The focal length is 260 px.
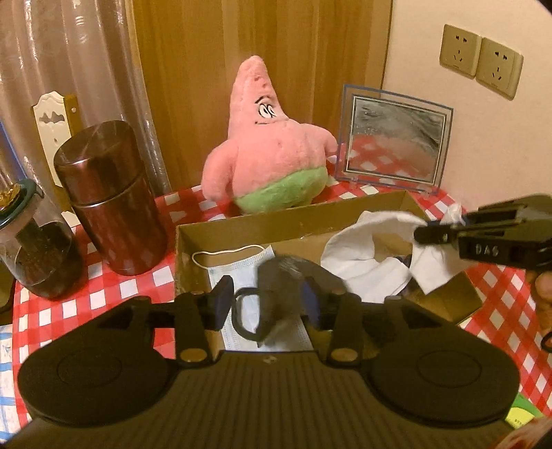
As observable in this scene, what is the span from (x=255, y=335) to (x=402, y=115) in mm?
415

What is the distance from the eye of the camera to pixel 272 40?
34.9 cm

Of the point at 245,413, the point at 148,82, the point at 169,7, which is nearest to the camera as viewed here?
the point at 245,413

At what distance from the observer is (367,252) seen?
0.313 metres

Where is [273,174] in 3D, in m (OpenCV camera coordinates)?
(0.005, -0.057, 0.332)

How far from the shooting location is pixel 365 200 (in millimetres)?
346

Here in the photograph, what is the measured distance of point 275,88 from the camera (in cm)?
41.4

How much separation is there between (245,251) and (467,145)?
1.491 feet

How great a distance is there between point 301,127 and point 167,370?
1.167 ft

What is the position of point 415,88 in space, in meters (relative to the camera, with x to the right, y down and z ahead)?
(0.313, -0.277, 0.432)

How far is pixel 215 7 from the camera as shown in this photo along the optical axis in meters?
0.275

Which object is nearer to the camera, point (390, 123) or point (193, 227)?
point (193, 227)

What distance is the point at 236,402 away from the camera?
0.145ft

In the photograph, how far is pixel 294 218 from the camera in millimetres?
340

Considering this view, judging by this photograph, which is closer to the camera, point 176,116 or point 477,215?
point 477,215

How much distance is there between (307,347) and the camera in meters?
0.248

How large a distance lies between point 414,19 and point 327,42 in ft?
0.694

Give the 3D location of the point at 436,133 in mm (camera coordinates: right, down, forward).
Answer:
(306, -156, 380)

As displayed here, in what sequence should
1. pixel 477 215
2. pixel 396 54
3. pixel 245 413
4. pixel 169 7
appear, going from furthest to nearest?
pixel 396 54
pixel 169 7
pixel 477 215
pixel 245 413

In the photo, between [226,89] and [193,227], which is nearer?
[193,227]

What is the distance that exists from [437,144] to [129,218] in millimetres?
510

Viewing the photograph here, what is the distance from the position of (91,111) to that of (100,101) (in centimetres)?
6.9

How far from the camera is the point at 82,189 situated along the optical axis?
226 millimetres
